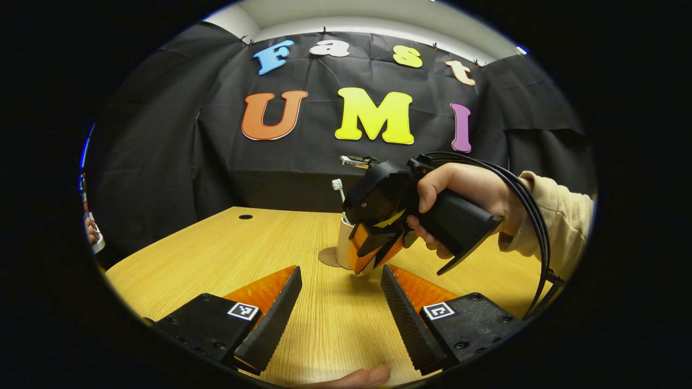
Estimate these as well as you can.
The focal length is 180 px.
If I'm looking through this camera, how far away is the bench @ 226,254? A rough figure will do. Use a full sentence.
In this image, the depth of the bench @ 226,254 is roughly 29 centimetres.

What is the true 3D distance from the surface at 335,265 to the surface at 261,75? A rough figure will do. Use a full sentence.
In the real scene, the surface at 335,265 and the surface at 261,75 are separated by 98 centimetres, point to point.

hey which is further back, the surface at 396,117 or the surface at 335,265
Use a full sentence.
Of the two, the surface at 396,117 and the surface at 335,265, the farther is the surface at 396,117.

